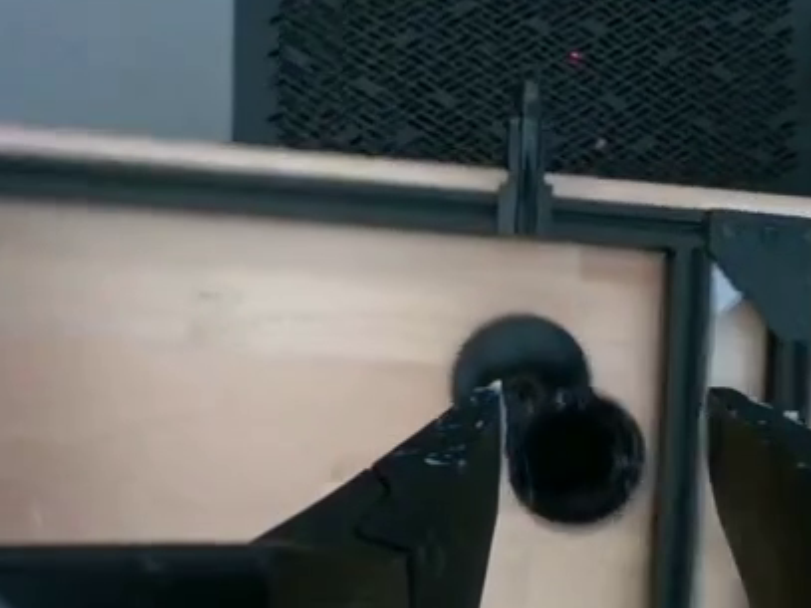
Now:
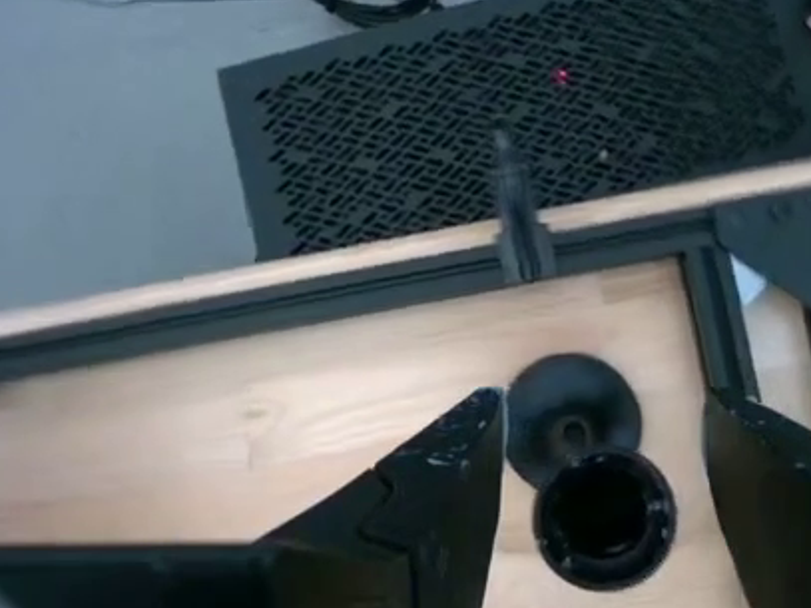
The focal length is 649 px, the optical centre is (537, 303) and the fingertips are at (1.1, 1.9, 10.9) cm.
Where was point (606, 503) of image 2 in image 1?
[573, 452]
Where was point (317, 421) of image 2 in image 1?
[268, 320]
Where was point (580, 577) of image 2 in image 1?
[539, 508]
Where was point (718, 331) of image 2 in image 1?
[686, 332]
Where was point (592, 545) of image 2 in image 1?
[555, 486]
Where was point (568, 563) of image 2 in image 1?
[531, 496]
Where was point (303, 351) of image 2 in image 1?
[272, 246]
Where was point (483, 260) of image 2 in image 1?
[479, 204]
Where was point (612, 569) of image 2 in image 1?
[570, 508]
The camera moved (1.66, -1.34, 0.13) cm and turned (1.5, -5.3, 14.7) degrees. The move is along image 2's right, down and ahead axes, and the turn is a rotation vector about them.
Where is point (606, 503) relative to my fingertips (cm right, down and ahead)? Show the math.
Match in image 1: (573, 452)
Lens distortion: small
Corrected for the turn = (573, 452) rotated by (-1.5, 5.3, -14.7) degrees = (673, 450)
Disparity in x = 673 - 606 = 67 px
Pixels from centre = 673 - 537 = 136 px
Depth = (focal length × move right - pixels from centre × move ahead) / disparity = (649 × 1.66 - 136 × 0.13) / 67 = (1077.34 - 17.68) / 67 = 1059.66 / 67 = 15.8 cm
Right of the camera = (x - centre x) × depth / focal length = (606 - 537) × 15.8 / 649 = 1.7 cm
Down from the camera = (y - centre y) × depth / focal length = (503 - 303) × 15.8 / 649 = 4.9 cm
Offset = (right, down, depth) - fingertips = (1.7, 4.9, 15.8) - (1.1, 1.9, 10.9) = (0.6, 3.0, 4.9) cm
Would the fingertips close on that exact spot? no
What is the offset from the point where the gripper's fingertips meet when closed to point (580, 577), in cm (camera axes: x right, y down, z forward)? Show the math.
Match in image 1: (539, 508)
Lens distortion: small
Corrected for the turn = (539, 508) rotated by (-1.5, 5.3, -14.7) degrees = (654, 513)
Disparity in x = 654 - 580 = 74 px
Pixels from centre = 654 - 537 = 117 px
Depth = (focal length × move right - pixels from centre × move ahead) / disparity = (649 × 1.66 - 117 × 0.13) / 74 = (1077.34 - 15.21) / 74 = 1062.13 / 74 = 14.4 cm
Right of the camera = (x - centre x) × depth / focal length = (580 - 537) × 14.4 / 649 = 1.0 cm
Down from the camera = (y - centre y) × depth / focal length = (577 - 303) × 14.4 / 649 = 6.1 cm
Offset = (right, down, depth) - fingertips = (1.0, 6.1, 14.4) - (1.1, 1.9, 10.9) = (-0.1, 4.2, 3.5) cm
Would the fingertips close on that exact spot? no
